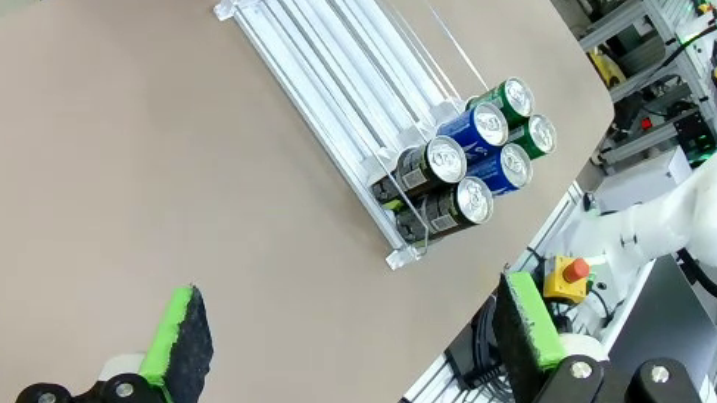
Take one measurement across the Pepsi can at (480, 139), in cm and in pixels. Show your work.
Actual span ≈ 5.4 cm
Edges: (464, 114), (490, 155)
Span in pixels = √((490 − 464)² + (155 − 114)²) = 49 px
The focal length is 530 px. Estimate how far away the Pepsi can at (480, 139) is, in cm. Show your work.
Depth = focal length × actual span ÷ span in pixels = 530 × 5.4 ÷ 49 = 58.4 cm
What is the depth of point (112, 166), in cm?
50.7
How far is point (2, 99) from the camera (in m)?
0.473
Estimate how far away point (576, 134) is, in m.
0.891
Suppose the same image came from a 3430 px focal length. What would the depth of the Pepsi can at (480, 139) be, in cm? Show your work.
Depth = focal length × actual span ÷ span in pixels = 3430 × 5.4 ÷ 49 = 378.0 cm
